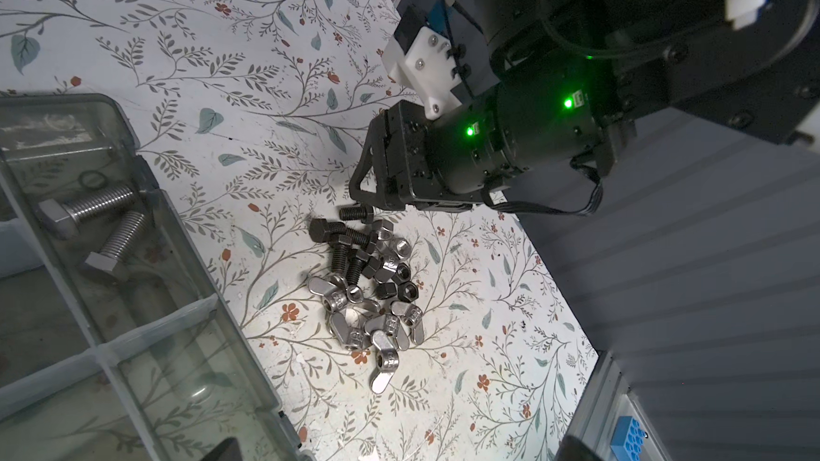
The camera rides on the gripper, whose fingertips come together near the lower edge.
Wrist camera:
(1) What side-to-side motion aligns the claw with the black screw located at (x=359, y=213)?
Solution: Left: 3.9 cm.
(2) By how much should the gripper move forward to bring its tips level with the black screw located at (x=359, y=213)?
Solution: Around 27.2 cm.
